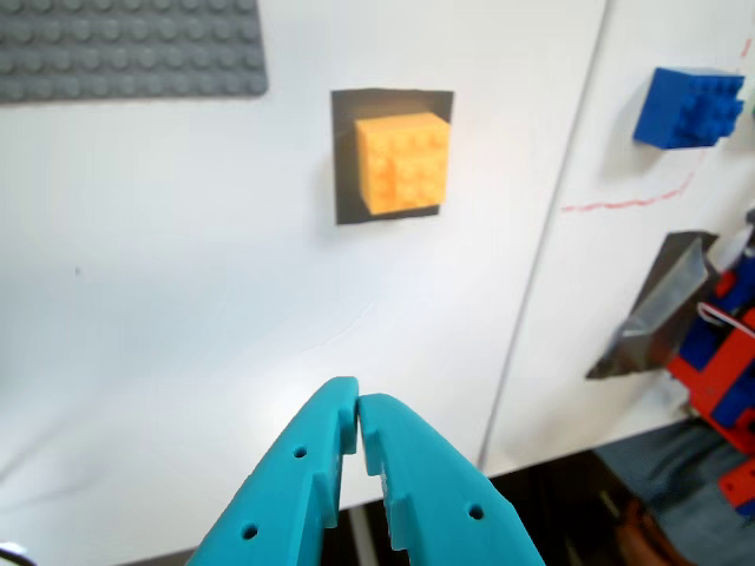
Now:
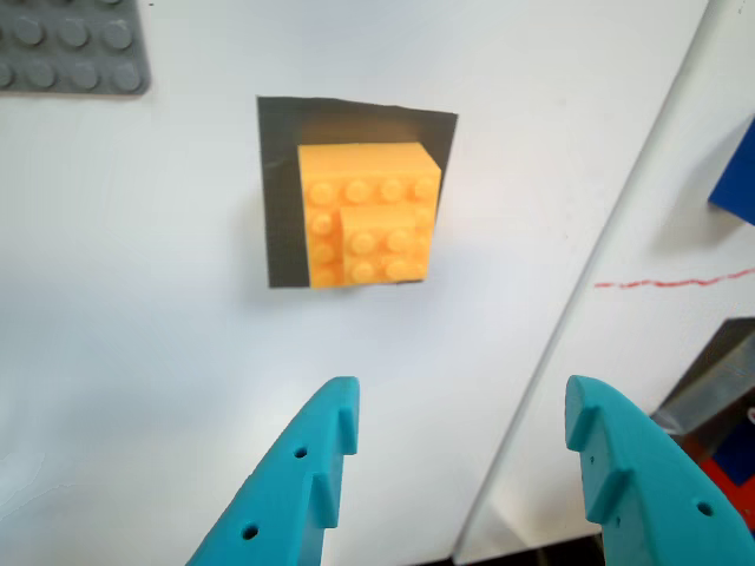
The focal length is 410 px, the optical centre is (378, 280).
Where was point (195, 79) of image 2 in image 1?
[294, 82]
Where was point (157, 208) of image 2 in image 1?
[266, 170]
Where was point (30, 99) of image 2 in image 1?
[196, 102]
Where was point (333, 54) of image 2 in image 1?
[376, 59]
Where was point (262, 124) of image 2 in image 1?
[333, 108]
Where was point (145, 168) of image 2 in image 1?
[261, 143]
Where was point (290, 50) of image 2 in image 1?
[351, 58]
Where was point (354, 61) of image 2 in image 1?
[389, 62]
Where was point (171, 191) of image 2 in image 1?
[276, 158]
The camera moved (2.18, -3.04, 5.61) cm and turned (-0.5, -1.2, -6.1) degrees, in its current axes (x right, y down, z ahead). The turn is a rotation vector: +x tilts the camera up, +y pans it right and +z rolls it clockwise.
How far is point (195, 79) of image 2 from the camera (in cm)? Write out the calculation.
In image 1: (294, 82)
Lens distortion: small
Corrected for the turn = (294, 82) rotated by (0.5, 1.2, 6.1) degrees = (324, 71)
Parallax in x = 324 - 195 = 129 px
Pixels from centre = 324 - 378 = -54 px
Depth = (focal length × move right - pixels from centre × move ahead) / parallax = (410 × 2.18 - (-54) × 5.61) / 129 = (893.8 - (-302.94)) / 129 = 1196.74 / 129 = 9.3 cm
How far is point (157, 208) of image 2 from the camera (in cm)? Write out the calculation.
In image 1: (266, 170)
Lens distortion: small
Corrected for the turn = (266, 170) rotated by (0.5, 1.2, 6.1) degrees = (287, 156)
Parallax in x = 287 - 157 = 130 px
Pixels from centre = 287 - 378 = -91 px
Depth = (focal length × move right - pixels from centre × move ahead) / parallax = (410 × 2.18 - (-91) × 5.61) / 130 = (893.8 - (-510.51)) / 130 = 1404.31 / 130 = 10.8 cm
